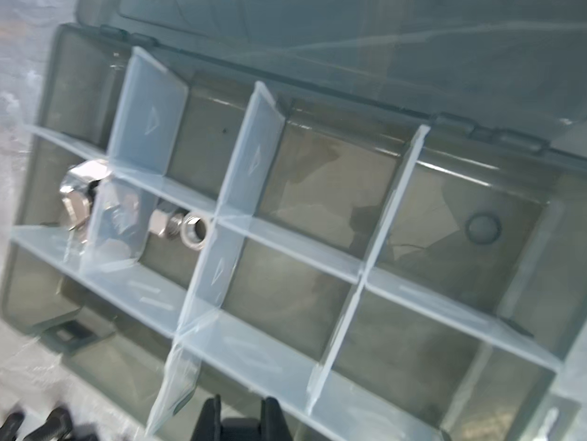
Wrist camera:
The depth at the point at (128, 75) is 0.159 m.
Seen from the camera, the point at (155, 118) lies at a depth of 0.188 m.
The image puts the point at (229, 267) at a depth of 0.198 m.
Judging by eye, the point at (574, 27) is 0.176 m from the camera.
